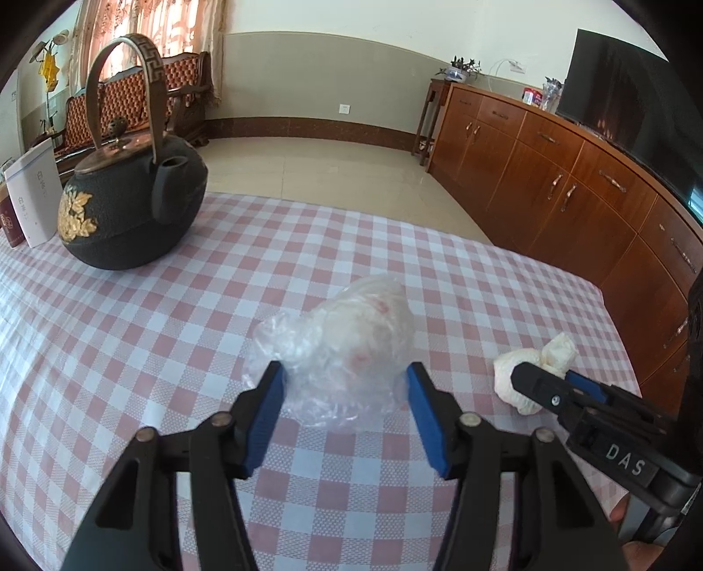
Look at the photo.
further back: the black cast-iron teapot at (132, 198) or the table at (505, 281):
the table
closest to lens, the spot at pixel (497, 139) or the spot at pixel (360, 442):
the spot at pixel (360, 442)
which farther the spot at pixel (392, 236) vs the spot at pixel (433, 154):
the spot at pixel (433, 154)
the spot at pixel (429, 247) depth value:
25 cm
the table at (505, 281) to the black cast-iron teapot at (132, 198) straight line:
32 cm
